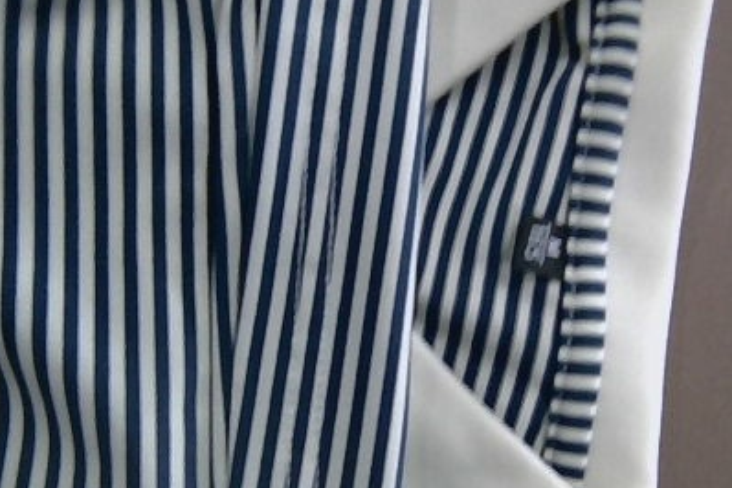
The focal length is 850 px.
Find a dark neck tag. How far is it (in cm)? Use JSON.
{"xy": [540, 244], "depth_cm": 20.9}
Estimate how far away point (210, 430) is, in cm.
19.7
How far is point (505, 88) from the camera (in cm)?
21.0
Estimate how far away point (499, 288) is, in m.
0.209
